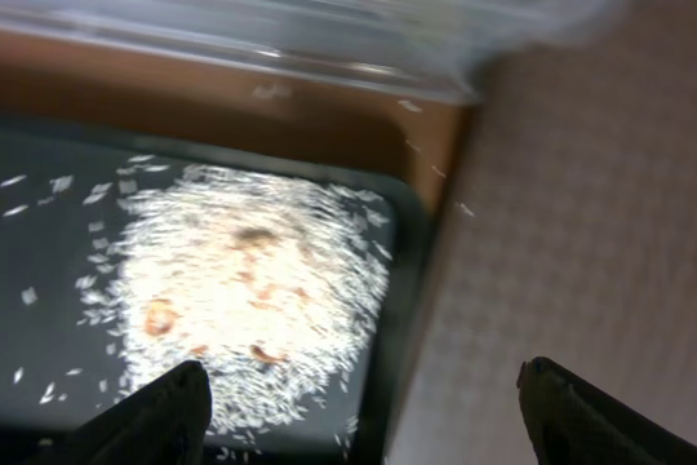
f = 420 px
The TCP must translate sideways to align with the black tray at pixel (21, 251), by 0.17 m to the left.
In the gripper's forward direction, the gap from the tips to the black tray at pixel (21, 251) measures 0.12 m.
